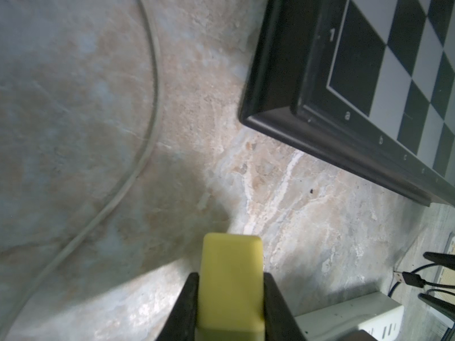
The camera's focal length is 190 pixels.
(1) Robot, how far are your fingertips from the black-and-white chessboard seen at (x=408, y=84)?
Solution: 0.162 m
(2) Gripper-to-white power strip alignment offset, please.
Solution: right 0.141 m, down 0.110 m
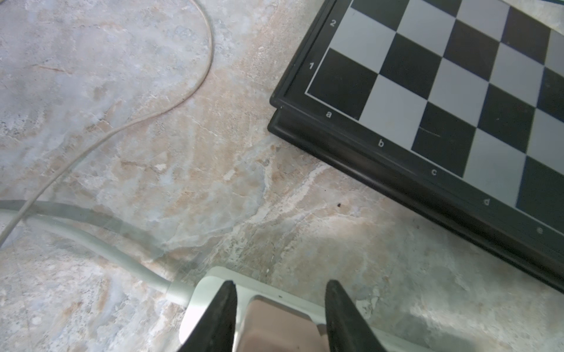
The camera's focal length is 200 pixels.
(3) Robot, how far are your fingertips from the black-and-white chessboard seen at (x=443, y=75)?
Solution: 0.175 m
